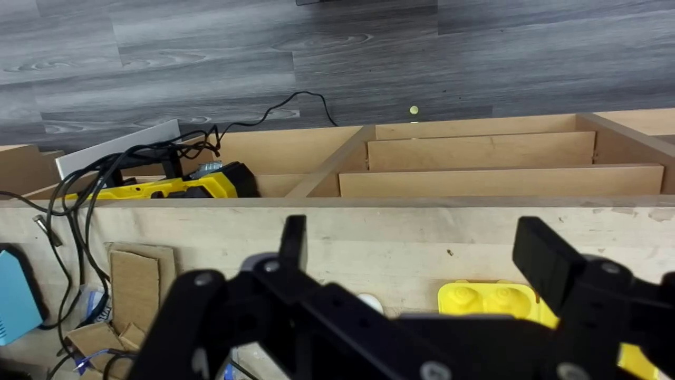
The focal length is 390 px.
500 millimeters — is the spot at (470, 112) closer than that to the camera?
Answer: nope
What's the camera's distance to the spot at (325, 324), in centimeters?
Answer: Its depth is about 8.5 centimeters.
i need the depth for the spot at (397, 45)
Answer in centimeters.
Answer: It's 127.3 centimeters away.
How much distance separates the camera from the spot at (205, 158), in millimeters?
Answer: It's 896 millimeters away.
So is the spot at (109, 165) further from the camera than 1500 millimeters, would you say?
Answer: nope
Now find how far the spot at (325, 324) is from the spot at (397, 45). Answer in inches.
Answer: Just about 51.4 inches.
